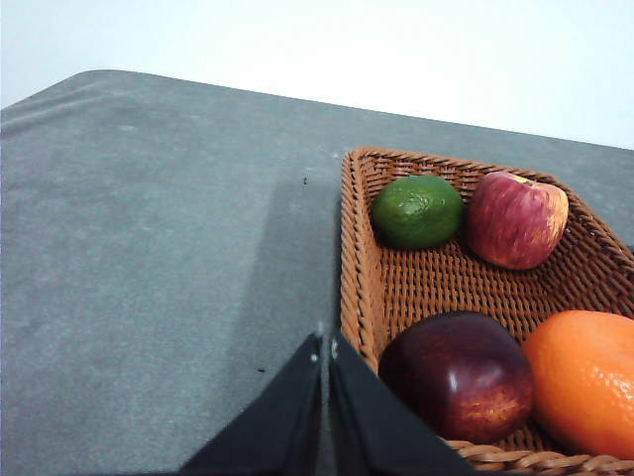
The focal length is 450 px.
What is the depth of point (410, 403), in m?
0.198
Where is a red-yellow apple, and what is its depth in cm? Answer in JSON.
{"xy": [515, 219], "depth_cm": 32.6}
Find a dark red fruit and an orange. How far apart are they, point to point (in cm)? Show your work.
Dark red fruit: pixel (458, 375), depth ~ 19.1 cm
Orange: pixel (584, 381), depth ~ 20.6 cm
Gap across the image ~ 6.2 cm
Depth gap = 20.6 - 19.1 = 1.5 cm
Total distance = sqrt(gap across the image**2 + depth gap**2) = sqrt(6.2**2 + 1.5**2) = 6.4 cm
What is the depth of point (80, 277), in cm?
30.2
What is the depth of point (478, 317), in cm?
21.9
